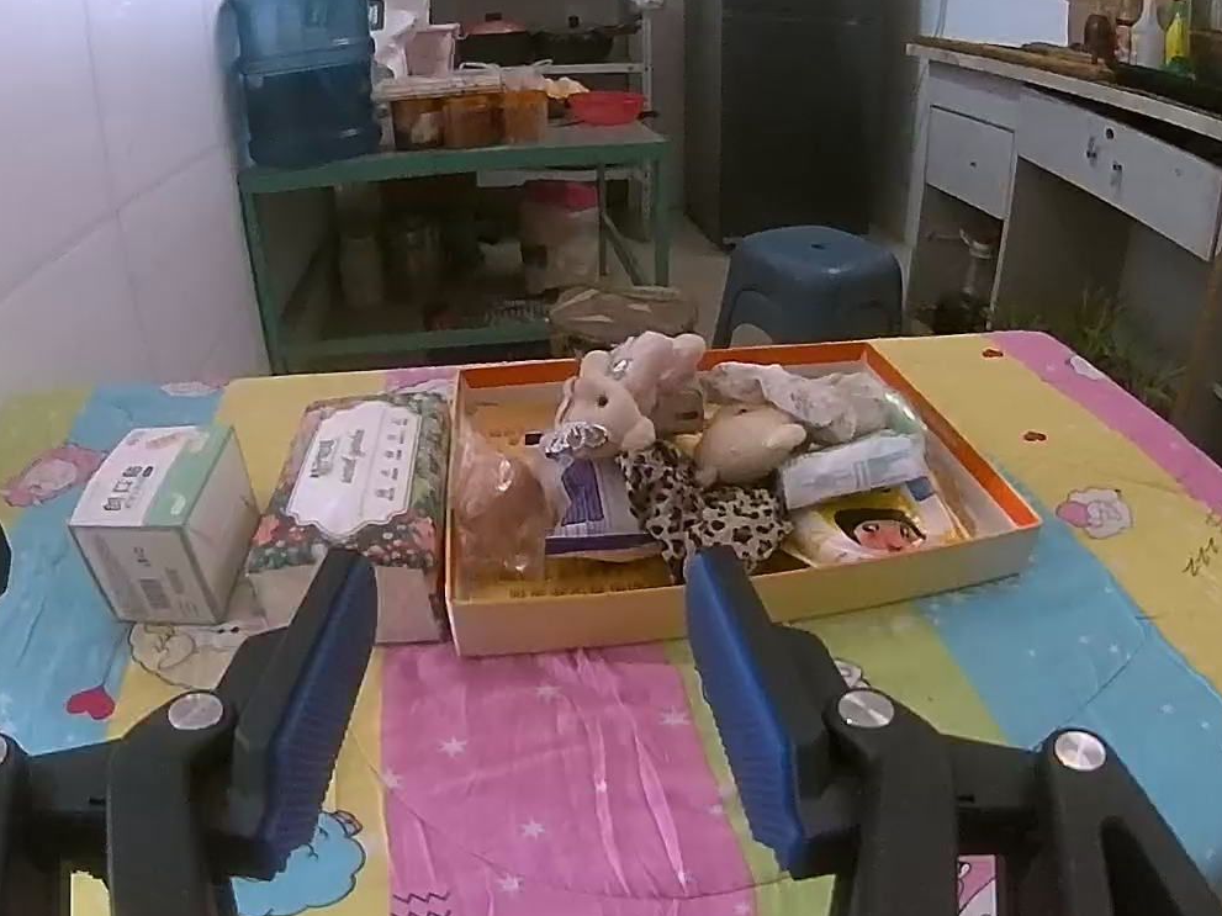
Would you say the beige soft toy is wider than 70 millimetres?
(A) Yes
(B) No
B
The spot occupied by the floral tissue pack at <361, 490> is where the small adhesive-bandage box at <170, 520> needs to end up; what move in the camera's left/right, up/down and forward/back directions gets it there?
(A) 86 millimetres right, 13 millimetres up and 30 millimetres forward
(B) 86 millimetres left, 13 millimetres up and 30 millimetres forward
A
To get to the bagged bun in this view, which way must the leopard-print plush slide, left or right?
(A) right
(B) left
B
